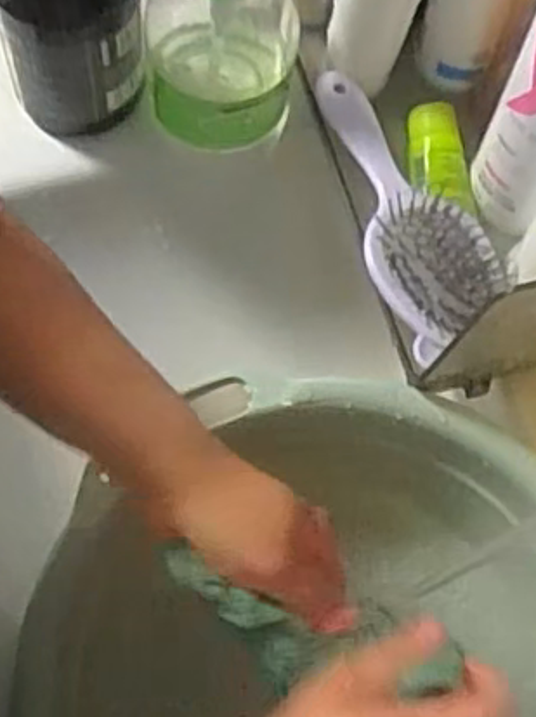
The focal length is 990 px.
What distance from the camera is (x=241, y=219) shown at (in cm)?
60.4

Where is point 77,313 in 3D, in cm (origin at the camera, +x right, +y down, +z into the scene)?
(-7.8, -1.8, 40.1)

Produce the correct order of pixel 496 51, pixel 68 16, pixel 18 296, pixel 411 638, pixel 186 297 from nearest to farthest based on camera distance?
pixel 18 296, pixel 411 638, pixel 68 16, pixel 496 51, pixel 186 297

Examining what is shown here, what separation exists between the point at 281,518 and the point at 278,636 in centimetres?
5.1

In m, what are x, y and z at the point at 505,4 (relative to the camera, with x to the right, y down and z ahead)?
(0.124, -0.185, 0.519)

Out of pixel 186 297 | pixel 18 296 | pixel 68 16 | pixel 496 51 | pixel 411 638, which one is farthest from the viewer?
pixel 186 297

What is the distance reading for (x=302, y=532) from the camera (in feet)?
1.45

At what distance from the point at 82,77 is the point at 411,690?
13.62 inches

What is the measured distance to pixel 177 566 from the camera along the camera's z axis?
0.43 meters

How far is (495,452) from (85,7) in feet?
0.99

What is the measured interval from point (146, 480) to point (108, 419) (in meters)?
0.03

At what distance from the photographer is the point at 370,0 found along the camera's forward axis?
530 millimetres

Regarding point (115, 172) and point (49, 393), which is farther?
point (115, 172)

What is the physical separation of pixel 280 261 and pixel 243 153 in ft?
0.23

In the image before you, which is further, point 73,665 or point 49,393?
point 73,665

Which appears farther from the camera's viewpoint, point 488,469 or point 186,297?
point 186,297

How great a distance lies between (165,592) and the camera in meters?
0.47

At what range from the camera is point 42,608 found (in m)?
0.47

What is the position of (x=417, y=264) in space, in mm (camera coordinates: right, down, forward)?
(76, -48, 509)

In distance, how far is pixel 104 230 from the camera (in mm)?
602

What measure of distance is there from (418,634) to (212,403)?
0.15 metres

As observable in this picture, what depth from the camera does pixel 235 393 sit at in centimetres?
50.1

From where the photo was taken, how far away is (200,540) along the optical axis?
1.369 ft
